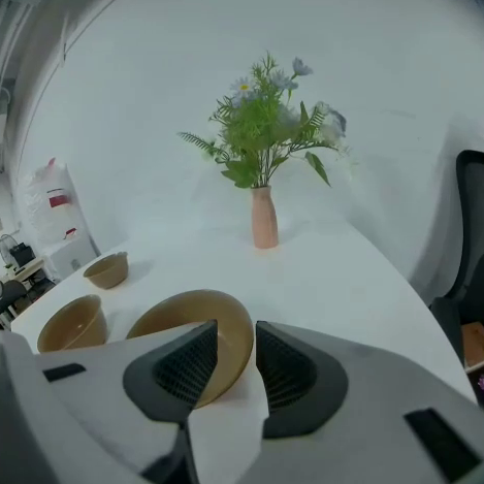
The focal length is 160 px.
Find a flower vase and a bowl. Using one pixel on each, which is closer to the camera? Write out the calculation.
Flower vase: at (265, 224), depth ≈ 31.8 cm
Bowl: at (200, 304), depth ≈ 14.5 cm
Depths: 14.5 < 31.8
Closer: bowl
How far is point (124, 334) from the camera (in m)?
0.178
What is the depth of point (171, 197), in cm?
51.9
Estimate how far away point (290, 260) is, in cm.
28.4
